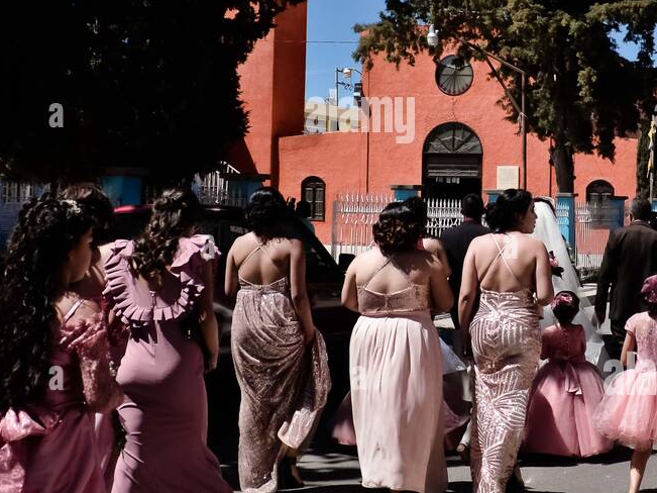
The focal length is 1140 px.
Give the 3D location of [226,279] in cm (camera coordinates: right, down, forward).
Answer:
(-63, 20, 715)

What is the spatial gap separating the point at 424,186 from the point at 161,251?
41742 millimetres

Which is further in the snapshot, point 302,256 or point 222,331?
point 222,331

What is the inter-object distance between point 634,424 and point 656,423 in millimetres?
125

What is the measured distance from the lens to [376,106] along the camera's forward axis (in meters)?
48.7

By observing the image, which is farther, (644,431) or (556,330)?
(556,330)

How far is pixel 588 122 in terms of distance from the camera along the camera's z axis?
94.4 ft

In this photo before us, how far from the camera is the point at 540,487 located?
738 cm

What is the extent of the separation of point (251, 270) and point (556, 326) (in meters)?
2.36

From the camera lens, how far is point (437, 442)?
6895 millimetres

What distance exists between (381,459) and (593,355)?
131 inches

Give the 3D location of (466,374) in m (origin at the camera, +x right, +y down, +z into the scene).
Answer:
(1.02, 0.94, 8.49)

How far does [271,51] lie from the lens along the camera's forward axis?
47432 millimetres

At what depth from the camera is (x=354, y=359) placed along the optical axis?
6.97 metres

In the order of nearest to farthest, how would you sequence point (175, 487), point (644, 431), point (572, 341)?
point (175, 487), point (644, 431), point (572, 341)

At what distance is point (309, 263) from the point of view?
9998 mm

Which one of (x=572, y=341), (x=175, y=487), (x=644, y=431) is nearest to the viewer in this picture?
(x=175, y=487)

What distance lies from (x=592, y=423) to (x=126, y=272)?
390 centimetres

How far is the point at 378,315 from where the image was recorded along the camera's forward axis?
6.88m

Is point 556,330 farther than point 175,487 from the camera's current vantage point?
Yes

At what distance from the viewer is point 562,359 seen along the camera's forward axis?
26.7 ft

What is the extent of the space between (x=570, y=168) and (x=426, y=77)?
19.2 metres

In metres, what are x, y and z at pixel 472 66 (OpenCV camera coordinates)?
(5.98, -7.45, 46.72)
